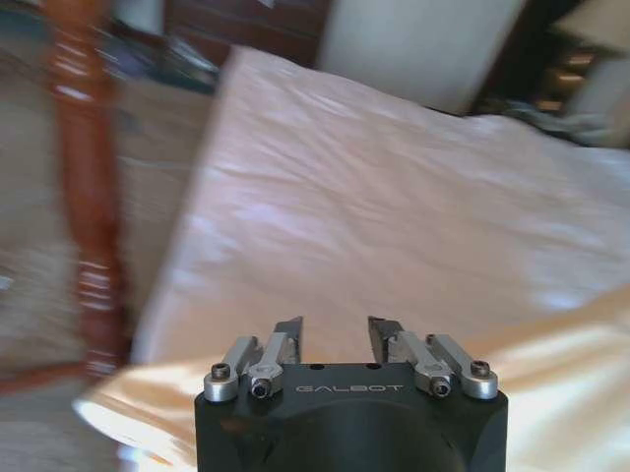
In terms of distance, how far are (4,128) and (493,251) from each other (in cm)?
207.5

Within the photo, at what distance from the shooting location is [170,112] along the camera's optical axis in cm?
234.6

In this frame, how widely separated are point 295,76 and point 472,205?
0.827 meters

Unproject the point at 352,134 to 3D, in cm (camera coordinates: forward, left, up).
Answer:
(116.9, -10.7, 32.3)

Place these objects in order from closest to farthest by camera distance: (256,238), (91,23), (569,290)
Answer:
(91,23) → (256,238) → (569,290)

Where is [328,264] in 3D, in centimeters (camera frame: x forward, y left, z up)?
(67.3, -1.9, -3.9)

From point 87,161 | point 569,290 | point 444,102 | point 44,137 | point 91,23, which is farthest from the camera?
point 444,102

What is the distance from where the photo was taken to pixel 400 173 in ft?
3.433

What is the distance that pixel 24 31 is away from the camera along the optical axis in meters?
2.559

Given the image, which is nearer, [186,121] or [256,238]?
[256,238]

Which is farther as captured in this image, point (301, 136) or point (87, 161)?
point (301, 136)

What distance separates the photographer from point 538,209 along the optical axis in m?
1.110

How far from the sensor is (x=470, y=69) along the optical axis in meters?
3.535

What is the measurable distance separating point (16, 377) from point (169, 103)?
1920mm

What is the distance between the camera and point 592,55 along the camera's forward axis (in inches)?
88.27

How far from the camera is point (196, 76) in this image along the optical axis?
2747 mm

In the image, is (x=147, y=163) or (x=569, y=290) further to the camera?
(x=147, y=163)

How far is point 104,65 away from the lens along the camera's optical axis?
0.469 m

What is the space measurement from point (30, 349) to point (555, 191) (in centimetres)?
164.1

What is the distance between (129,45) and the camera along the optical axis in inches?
113.26

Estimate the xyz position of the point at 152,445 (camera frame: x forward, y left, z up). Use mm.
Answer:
(370, 159, -197)

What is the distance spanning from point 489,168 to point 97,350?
1.238m

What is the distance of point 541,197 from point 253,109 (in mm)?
931
